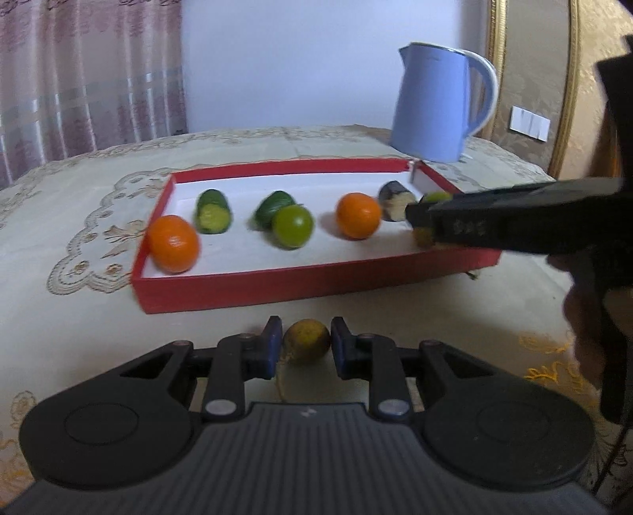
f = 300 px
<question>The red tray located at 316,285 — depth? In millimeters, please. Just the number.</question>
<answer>198</answer>
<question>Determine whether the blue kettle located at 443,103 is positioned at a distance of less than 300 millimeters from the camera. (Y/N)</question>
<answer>N.</answer>
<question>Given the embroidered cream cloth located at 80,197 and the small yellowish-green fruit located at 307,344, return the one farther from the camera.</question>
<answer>embroidered cream cloth</answer>
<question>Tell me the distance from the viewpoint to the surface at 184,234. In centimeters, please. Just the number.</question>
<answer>20.5</answer>
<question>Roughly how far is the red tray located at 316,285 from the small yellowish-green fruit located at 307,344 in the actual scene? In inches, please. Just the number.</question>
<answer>2.6</answer>
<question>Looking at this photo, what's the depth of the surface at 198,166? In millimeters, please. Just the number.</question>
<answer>422</answer>
